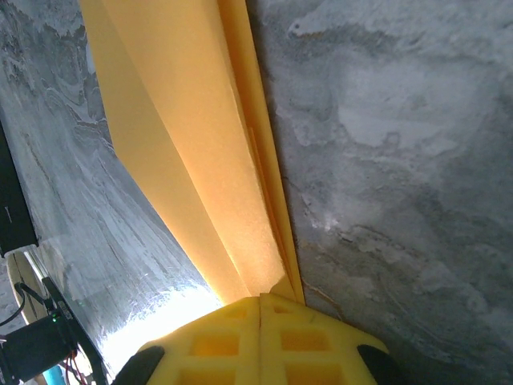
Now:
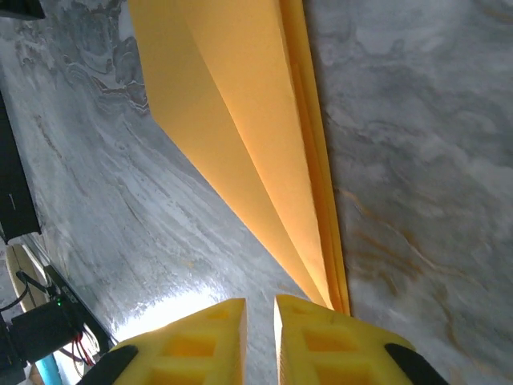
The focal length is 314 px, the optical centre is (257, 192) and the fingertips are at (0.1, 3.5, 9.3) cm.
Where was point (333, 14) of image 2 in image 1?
[310, 83]
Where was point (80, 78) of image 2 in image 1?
[57, 104]
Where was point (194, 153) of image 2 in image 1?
[158, 202]
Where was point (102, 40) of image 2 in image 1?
[73, 69]
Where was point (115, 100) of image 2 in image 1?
[89, 134]
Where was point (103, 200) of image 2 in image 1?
[86, 231]
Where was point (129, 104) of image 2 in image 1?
[102, 142]
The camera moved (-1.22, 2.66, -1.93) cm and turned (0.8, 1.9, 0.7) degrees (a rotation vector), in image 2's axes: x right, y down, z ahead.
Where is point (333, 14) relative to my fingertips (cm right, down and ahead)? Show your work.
In image 1: (310, 83)
Lens distortion: small
With the camera's turn undone = (310, 83) rotated by (-0.8, -1.9, -0.7) degrees = (298, 88)
Shift in y = 88 - 14 = 74 px
Pixels from centre = 88 - 192 = -104 px
Depth = (focal length * move down - pixels from centre * move ahead) / shift = (314 * 2.66 - (-104) * (-1.93)) / 74 = (835.24 - 200.72) / 74 = 634.52 / 74 = 8.6 cm
Right of the camera = (x - centre x) * depth / focal length = (333 - 257) * 8.6 / 314 = 2.1 cm
Down from the camera = (y - centre y) * depth / focal length = (14 - 192) * 8.6 / 314 = -4.9 cm
Offset = (right, down, depth) - fingertips = (2.1, -4.9, 8.6) - (0.1, 3.5, 9.3) = (2.0, -8.4, -0.7) cm
Is that point where the fingertips would close? no
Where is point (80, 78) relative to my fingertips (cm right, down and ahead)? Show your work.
In image 1: (57, 104)
Lens distortion: small
With the camera's turn undone = (57, 104) rotated by (-0.8, -1.9, -0.7) degrees = (42, 109)
Shift in x = 42 - 80 = -38 px
Pixels from centre = 42 - 257 = -215 px
Depth = (focal length * move right - pixels from centre * move ahead) / shift = (314 * (-1.22) - (-215) * (-1.93)) / (-38) = (-383.08 - 414.95) / (-38) = -798.03 / (-38) = 21.0 cm
Right of the camera: about -12.0 cm
Down from the camera: about -7.8 cm
Offset = (right, down, depth) - fingertips = (-12.0, -7.8, 21.0) - (0.1, 3.5, 9.3) = (-12.1, -11.3, 11.7) cm
Is that point where the fingertips would close? no
